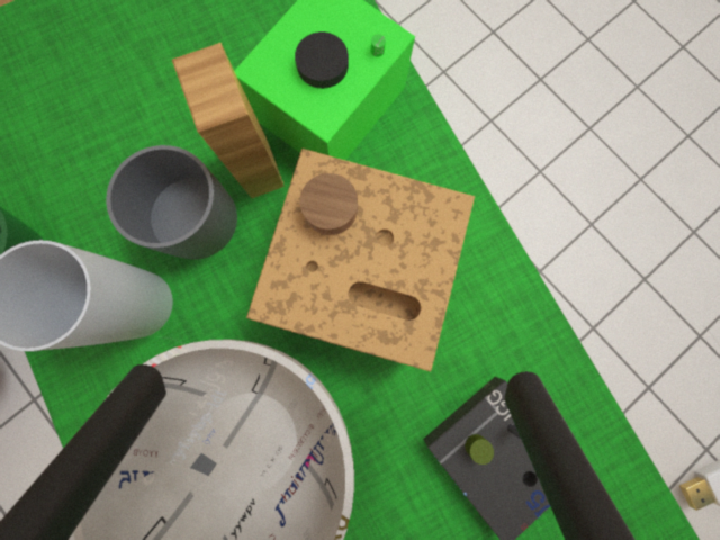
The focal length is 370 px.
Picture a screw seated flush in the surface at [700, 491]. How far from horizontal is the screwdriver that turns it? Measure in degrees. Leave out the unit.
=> 90
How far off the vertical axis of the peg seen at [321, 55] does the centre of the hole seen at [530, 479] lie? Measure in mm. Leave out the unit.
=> 236
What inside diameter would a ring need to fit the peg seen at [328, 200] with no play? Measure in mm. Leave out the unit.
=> 24
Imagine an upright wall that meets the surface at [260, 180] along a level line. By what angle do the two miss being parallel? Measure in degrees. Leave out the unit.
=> 0
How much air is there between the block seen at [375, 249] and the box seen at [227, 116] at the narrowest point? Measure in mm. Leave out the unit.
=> 19
